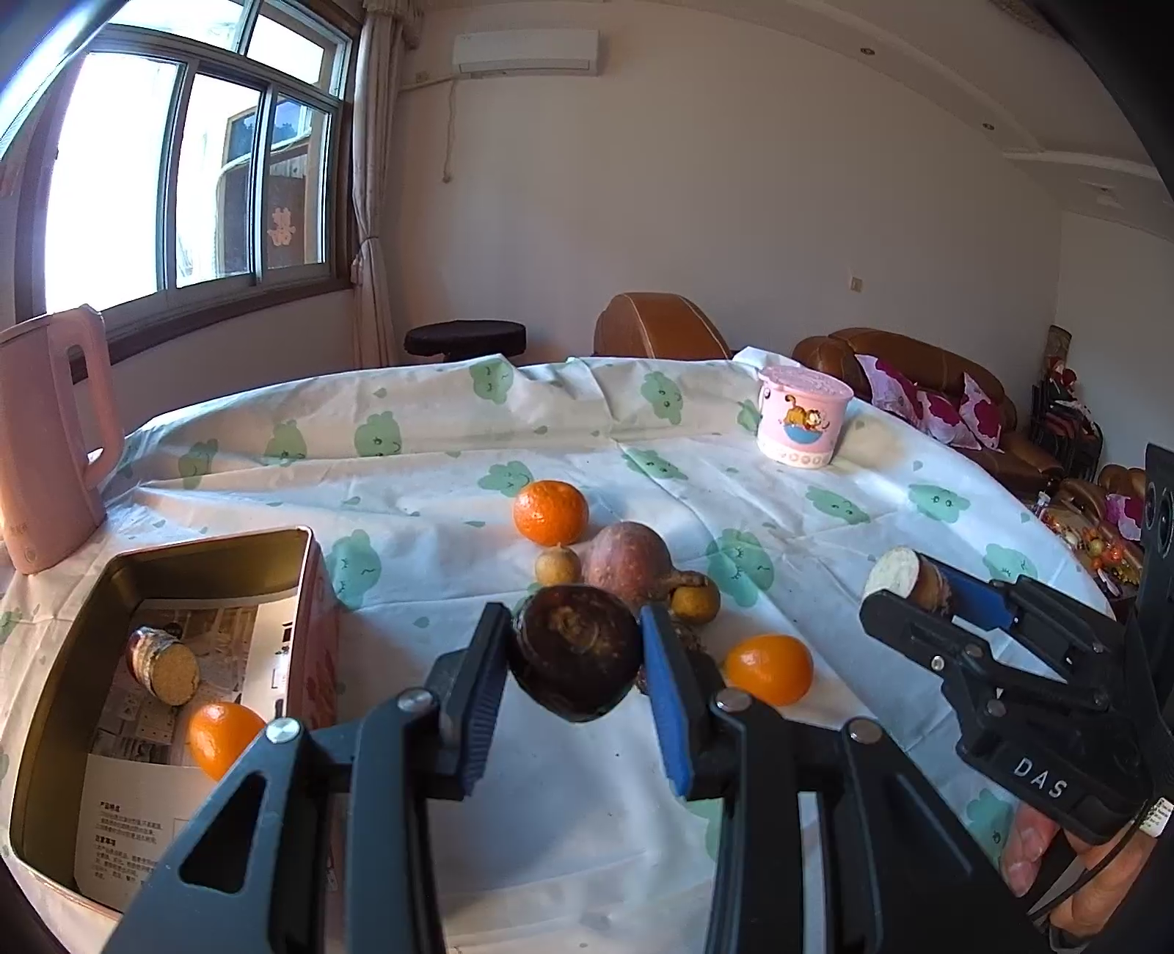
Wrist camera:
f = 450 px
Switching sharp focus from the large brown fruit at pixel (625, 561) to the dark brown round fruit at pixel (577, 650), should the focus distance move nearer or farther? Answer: nearer
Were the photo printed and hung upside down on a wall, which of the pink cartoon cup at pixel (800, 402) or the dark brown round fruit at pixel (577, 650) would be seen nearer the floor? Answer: the pink cartoon cup
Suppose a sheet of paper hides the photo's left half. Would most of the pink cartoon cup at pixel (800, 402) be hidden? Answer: no
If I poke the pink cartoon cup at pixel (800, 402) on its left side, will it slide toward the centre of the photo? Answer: no
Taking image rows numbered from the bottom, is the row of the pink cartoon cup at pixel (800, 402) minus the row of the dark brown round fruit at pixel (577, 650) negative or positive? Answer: positive
